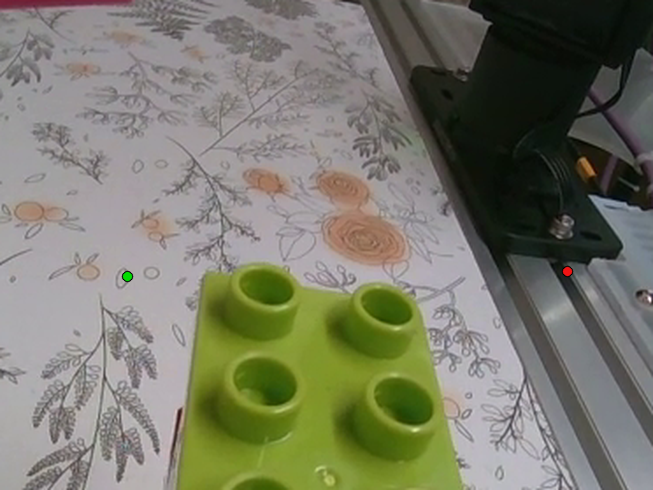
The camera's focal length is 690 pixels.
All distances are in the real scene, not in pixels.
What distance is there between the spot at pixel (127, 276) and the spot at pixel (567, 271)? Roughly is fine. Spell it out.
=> two hundred three millimetres
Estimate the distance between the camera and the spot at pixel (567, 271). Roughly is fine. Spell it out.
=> three hundred twenty-seven millimetres
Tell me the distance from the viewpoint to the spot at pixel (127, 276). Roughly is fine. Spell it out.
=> two hundred forty-six millimetres
